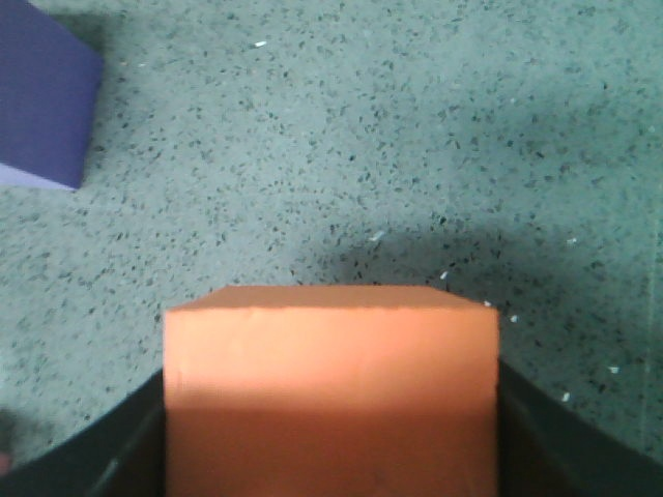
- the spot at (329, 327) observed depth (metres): 0.086
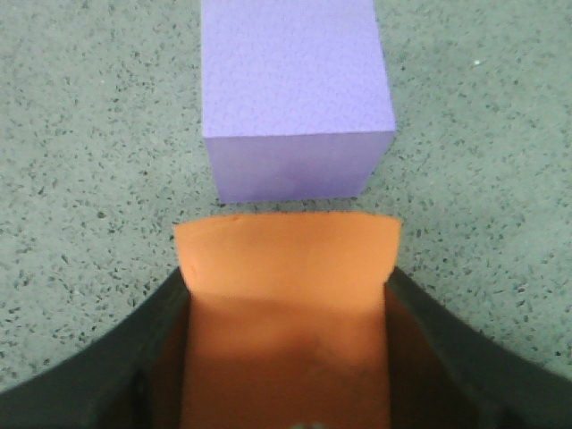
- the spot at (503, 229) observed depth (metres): 0.188
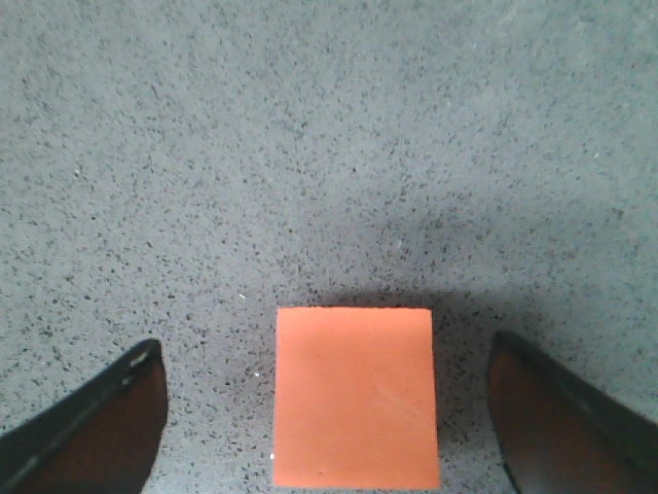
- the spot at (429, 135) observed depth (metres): 0.286
